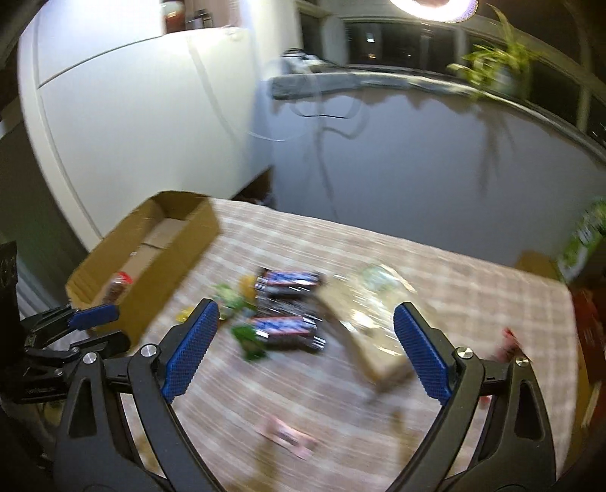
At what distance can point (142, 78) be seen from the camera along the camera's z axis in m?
0.31

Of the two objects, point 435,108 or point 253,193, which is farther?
point 253,193

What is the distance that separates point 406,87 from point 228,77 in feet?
1.58

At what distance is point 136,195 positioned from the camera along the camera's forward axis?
1.339ft

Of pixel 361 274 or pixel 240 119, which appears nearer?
pixel 361 274

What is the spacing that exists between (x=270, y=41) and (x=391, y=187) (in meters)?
0.65

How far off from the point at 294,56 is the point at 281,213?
654 mm

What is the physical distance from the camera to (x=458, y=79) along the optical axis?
401 millimetres

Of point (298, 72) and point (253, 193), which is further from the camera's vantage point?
point (253, 193)

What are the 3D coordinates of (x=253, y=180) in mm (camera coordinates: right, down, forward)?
(-188, -222, 840)

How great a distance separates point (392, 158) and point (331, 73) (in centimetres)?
30.3

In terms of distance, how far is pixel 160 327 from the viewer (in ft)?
0.78

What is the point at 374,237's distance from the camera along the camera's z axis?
31.7 cm

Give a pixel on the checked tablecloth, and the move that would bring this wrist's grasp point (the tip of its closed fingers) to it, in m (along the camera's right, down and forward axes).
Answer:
(455, 280), offset (0.187, 0.014, 0.115)

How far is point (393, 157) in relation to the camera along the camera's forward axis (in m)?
0.60

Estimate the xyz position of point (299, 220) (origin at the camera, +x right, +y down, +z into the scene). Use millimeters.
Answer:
(-7, -30, 362)

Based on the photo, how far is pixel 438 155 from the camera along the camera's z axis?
532 mm

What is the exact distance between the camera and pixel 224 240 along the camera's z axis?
1.139ft
